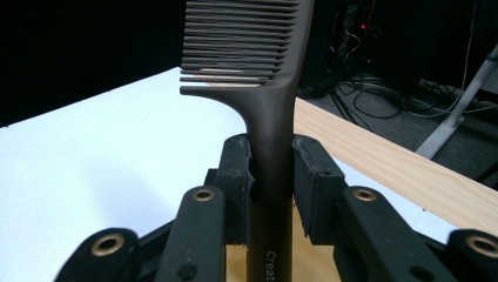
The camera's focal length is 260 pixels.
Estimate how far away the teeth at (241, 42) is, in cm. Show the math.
Physical size ≈ 3.8 cm
Edge pixels: (184, 42), (288, 42)
Size in pixels = 288 − 184 = 104 px
Depth = focal length × physical size ÷ size in pixels = 260 × 3.8 ÷ 104 = 9.5 cm
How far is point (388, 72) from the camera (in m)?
1.54
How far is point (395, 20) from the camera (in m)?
1.40
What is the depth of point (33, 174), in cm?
25.8
